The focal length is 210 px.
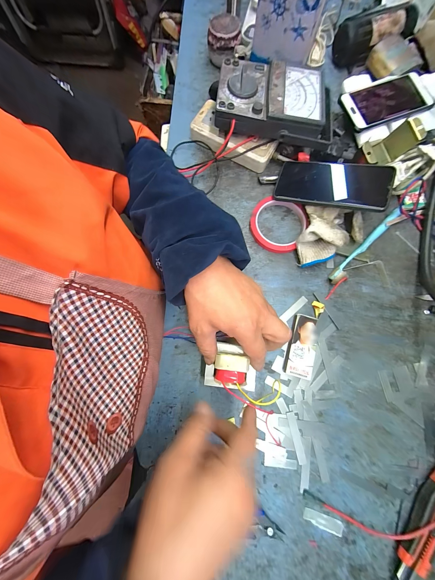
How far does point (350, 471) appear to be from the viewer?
0.982 feet

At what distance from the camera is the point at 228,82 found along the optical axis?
0.328 metres

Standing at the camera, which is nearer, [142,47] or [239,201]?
[239,201]

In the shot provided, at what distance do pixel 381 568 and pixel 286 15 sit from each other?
768 millimetres

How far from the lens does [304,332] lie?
326 millimetres

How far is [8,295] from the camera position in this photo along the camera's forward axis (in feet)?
0.438

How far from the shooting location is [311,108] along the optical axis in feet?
1.069

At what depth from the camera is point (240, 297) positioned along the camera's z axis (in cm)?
23.3

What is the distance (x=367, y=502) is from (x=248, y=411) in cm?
22.8

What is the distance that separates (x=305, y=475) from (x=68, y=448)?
0.304m

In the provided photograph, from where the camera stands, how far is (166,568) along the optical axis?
146 mm

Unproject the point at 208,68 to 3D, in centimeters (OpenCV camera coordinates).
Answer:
(-1.9, -46.4, 44.0)

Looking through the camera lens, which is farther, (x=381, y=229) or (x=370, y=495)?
(x=381, y=229)

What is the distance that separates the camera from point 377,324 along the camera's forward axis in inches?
13.28

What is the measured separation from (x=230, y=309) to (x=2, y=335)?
6.80 inches

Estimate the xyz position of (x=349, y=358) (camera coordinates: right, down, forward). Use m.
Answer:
(0.199, 0.104, 0.328)

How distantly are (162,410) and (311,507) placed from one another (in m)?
0.235

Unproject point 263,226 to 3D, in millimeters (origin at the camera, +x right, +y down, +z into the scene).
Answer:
(79, -110, 368)

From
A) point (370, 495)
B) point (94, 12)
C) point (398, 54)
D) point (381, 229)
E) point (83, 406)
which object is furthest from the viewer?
point (94, 12)

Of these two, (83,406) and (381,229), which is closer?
(83,406)

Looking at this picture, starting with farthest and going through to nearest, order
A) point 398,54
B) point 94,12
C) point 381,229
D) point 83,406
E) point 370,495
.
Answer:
point 94,12
point 398,54
point 381,229
point 370,495
point 83,406

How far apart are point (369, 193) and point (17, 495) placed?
47.6cm

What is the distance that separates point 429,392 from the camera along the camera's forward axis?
1.053 ft
